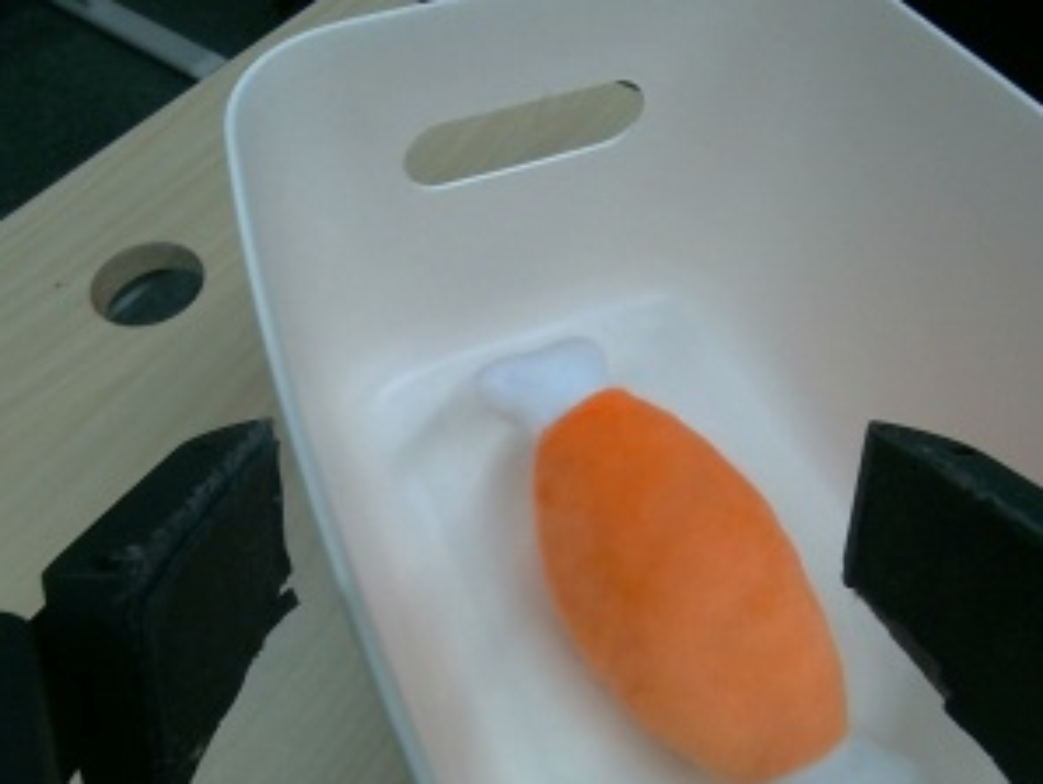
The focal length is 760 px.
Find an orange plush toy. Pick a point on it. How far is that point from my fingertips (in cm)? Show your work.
Where the fingertips would meet: pixel (569, 460), depth ≈ 11.2 cm
Orange plush toy: pixel (684, 596), depth ≈ 20.7 cm
Forward = object depth - fingertip depth = 20.7 - 11.2 = 9.5 cm
Right of the fingertips ≈ 4.0 cm
Down from the fingertips ≈ 4.3 cm
Straight-line distance = sqrt(forward^2 + right^2 + down^2) = sqrt(9.5^2 + 4.0^2 + 4.3^2) = 11.2 cm
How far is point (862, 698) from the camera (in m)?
0.250
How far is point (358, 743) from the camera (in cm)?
24.2
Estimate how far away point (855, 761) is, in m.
0.203
